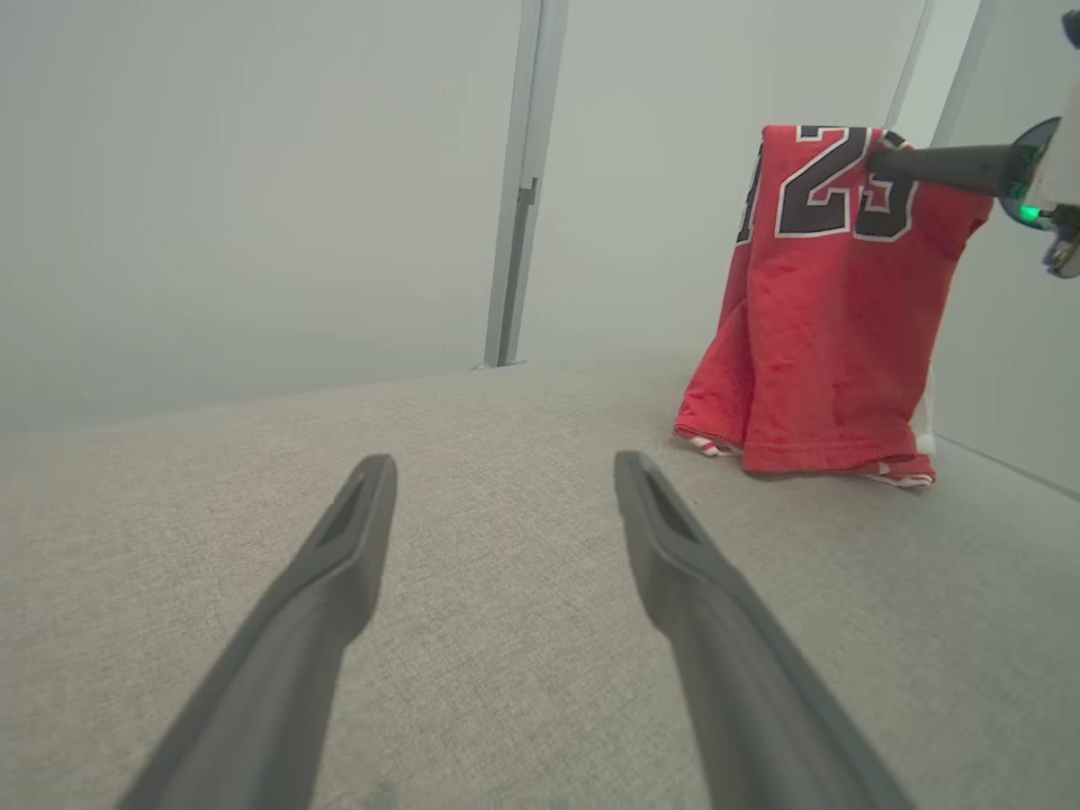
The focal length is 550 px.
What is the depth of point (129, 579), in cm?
19.6
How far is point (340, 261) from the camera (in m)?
0.636
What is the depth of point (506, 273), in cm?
78.1
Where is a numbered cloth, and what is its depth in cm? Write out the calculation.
Location: (807, 386)
Opposite edges: (800, 471), (872, 128)
Size in pixels = sqrt((872 - 800)^2 + (471 - 128)^2) = 350 px
True size ≈ 20.2 cm
Depth = focal length * true size / size in pixels = 550 * 20.2 / 350 = 31.7 cm
